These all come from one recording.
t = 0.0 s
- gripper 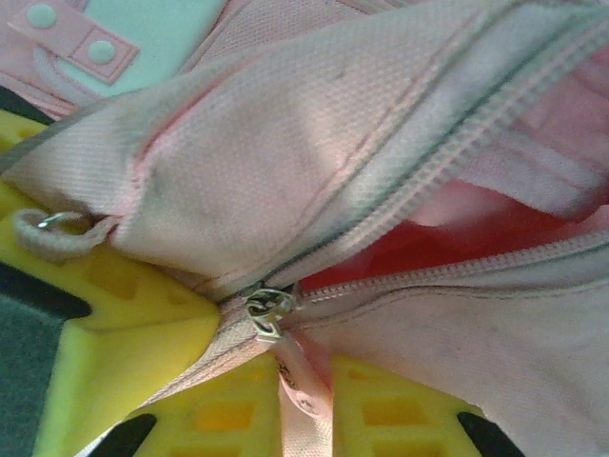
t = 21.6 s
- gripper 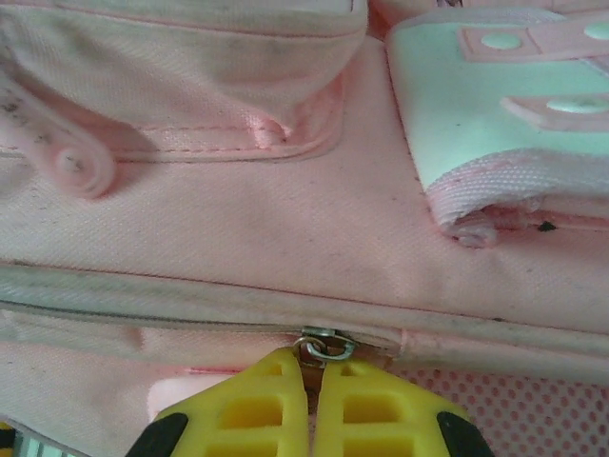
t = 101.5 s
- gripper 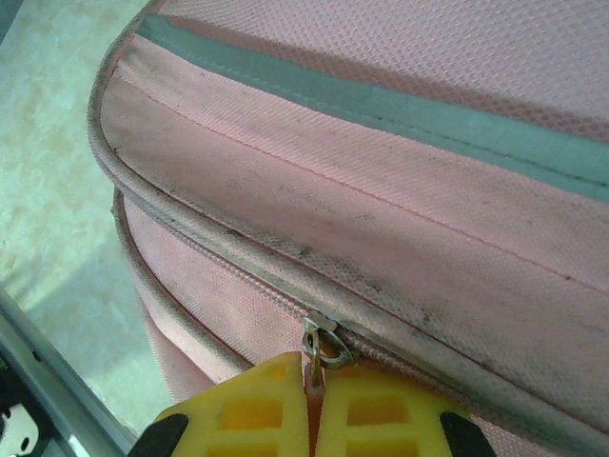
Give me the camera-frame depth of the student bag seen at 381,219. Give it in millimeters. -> 89 millimeters.
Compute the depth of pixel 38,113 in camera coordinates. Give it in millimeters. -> 367 millimeters.
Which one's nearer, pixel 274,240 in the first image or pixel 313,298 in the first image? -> Pixel 274,240 in the first image.
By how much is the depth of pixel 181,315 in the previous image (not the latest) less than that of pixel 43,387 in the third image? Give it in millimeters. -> 200 millimeters.
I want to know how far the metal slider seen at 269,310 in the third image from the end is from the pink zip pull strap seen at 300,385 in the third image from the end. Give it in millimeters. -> 23 millimeters.
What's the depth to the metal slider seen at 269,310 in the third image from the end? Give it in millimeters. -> 80 millimeters.
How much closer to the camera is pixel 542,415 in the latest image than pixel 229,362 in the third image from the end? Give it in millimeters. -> 28 millimeters.
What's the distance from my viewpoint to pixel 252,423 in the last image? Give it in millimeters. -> 71 millimeters.
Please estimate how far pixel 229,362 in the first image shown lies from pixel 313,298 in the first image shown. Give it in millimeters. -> 26 millimeters.
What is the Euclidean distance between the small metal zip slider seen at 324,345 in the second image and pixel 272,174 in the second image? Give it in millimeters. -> 46 millimeters.
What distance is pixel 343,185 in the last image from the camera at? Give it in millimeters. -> 97 millimeters.
